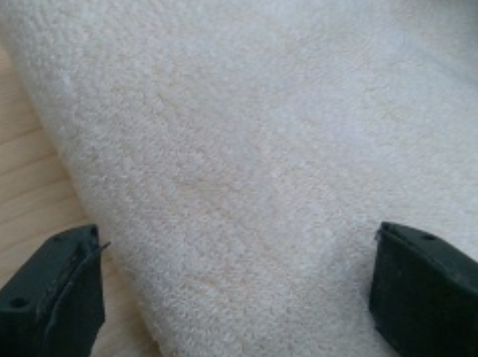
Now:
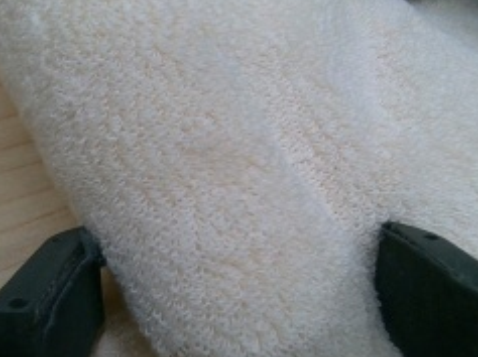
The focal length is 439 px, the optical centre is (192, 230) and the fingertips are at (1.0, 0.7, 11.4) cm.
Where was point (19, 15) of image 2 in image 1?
[54, 77]
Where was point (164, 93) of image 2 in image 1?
[164, 135]
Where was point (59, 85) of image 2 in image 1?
[85, 133]
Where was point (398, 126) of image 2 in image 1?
[377, 150]
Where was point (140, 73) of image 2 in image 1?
[146, 119]
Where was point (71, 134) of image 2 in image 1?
[95, 172]
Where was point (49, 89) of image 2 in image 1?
[78, 136]
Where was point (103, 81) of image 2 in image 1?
[118, 128]
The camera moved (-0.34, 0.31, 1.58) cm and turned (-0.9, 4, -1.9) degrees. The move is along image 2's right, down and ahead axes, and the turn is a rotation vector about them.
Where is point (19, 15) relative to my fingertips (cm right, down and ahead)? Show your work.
In image 1: (54, 77)
Lens distortion: small
With the camera's turn undone = (54, 77) rotated by (0.9, -4, 1.9) degrees = (24, 60)
Shift in y = 60 - 15 = 45 px
Pixels from centre = 60 - 230 = -170 px
Depth = (focal length × move down - pixels from centre × move ahead) / shift = (439 × 0.31 - (-170) × 1.58) / 45 = (136.09 - (-268.6)) / 45 = 404.69 / 45 = 9.0 cm
Right of the camera = (x - centre x) × depth / focal length = (19 - 192) × 9.0 / 439 = -3.5 cm
Down from the camera = (y - centre y) × depth / focal length = (15 - 230) × 9.0 / 439 = -4.4 cm
From the fingertips = (right, down, depth) - fingertips = (-3.5, -4.4, 9.0) - (1.0, 0.7, 11.4) = (-4.5, -5.1, -2.4) cm
Between the fingers? no
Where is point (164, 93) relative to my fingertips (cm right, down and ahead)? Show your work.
In image 1: (164, 135)
Lens distortion: small
With the camera's turn undone = (164, 135) rotated by (0.9, -4, 1.9) degrees = (136, 126)
Shift in y = 126 - 93 = 33 px
Pixels from centre = 126 - 230 = -104 px
Depth = (focal length × move down - pixels from centre × move ahead) / shift = (439 × 0.31 - (-104) × 1.58) / 33 = (136.09 - (-164.32)) / 33 = 300.41 / 33 = 9.1 cm
Right of the camera = (x - centre x) × depth / focal length = (164 - 192) × 9.1 / 439 = -0.6 cm
Down from the camera = (y - centre y) × depth / focal length = (93 - 230) × 9.1 / 439 = -2.8 cm
From the fingertips = (right, down, depth) - fingertips = (-0.6, -2.8, 9.1) - (1.0, 0.7, 11.4) = (-1.6, -3.5, -2.3) cm
Between the fingers? no
